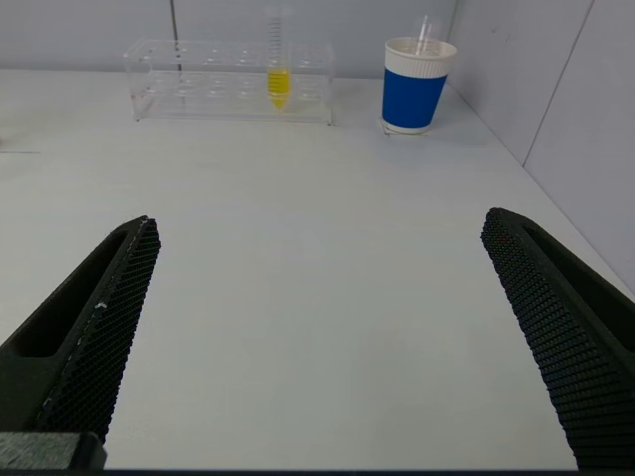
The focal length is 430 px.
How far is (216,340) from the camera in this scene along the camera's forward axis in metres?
0.258

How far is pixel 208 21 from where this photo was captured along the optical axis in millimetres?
616

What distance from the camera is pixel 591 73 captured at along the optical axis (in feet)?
1.205

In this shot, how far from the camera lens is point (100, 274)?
0.319 ft

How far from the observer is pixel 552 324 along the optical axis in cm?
9.5

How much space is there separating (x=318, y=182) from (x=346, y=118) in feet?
0.524

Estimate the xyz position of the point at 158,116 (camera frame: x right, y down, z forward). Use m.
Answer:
(-0.194, -0.148, 0.512)

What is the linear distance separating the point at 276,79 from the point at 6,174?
0.974 feet

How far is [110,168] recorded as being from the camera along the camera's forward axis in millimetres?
410

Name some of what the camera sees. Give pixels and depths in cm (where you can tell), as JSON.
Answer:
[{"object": "yellow test tube", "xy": [278, 65]}, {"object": "blue paper cup", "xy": [414, 92], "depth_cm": 47.8}]

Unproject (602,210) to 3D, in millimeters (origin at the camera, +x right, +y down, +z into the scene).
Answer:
(223, -22, 354)

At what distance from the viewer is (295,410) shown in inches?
8.85

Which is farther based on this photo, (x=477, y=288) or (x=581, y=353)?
(x=477, y=288)

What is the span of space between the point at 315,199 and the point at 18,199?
0.261 meters

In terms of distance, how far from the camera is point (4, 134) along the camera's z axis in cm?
45.2

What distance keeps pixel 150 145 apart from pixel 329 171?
0.639 ft

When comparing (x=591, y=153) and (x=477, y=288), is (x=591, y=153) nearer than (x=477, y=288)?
No

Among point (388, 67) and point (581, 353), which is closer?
point (581, 353)
